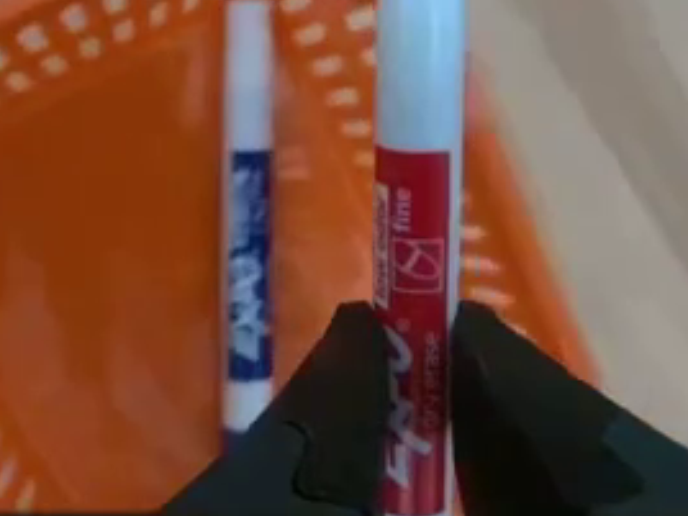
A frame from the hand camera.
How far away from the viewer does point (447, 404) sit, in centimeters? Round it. roughly 10 cm
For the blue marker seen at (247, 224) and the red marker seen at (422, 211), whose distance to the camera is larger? the blue marker
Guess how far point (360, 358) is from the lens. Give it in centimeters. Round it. roughly 9 cm
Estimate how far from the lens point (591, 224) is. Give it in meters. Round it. roughly 0.21 m
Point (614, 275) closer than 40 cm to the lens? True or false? true
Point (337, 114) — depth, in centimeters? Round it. roughly 18 cm
